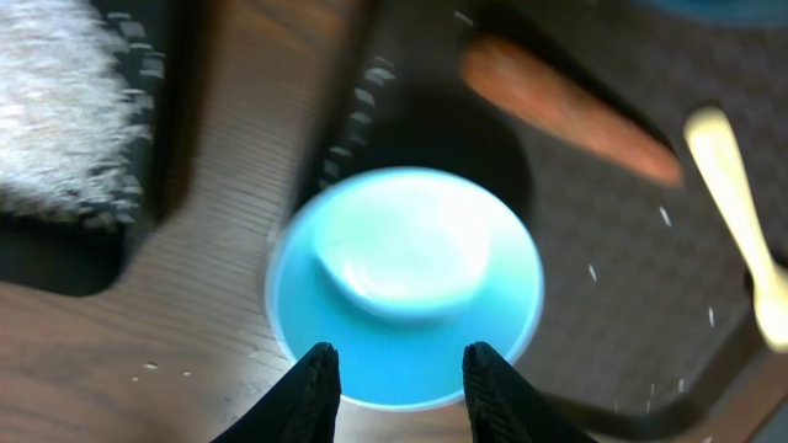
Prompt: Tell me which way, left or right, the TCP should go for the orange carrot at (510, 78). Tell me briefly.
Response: The lateral correction needed for the orange carrot at (510, 78) is to the right.

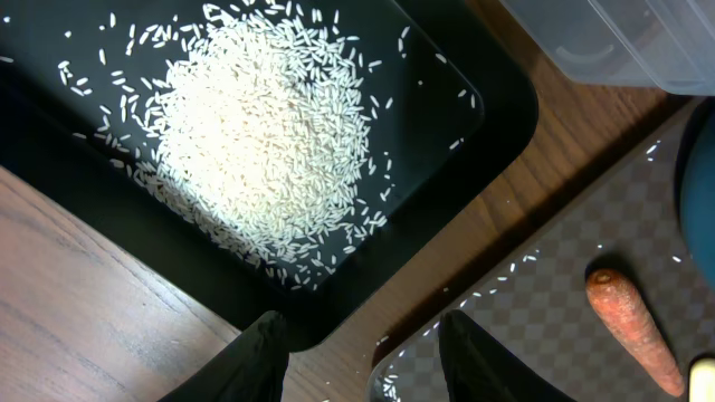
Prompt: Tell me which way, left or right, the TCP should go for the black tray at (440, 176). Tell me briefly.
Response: The lateral correction needed for the black tray at (440, 176) is to the right.

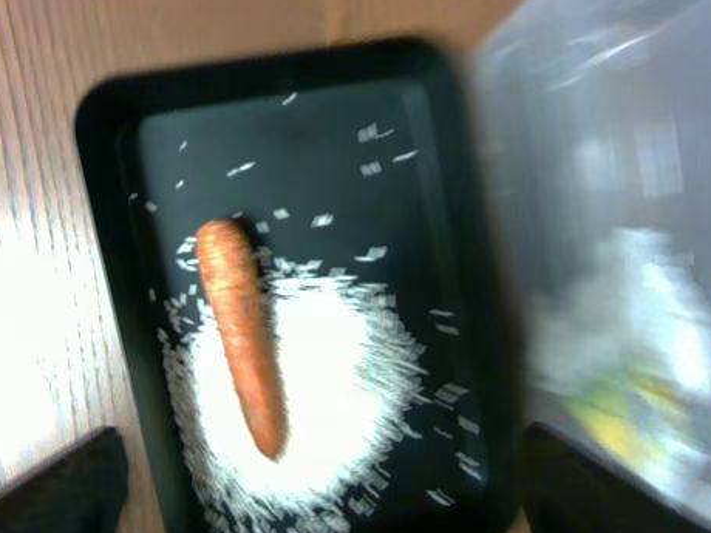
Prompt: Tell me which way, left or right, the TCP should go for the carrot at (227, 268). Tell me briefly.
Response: The lateral correction needed for the carrot at (227, 268) is to the left.

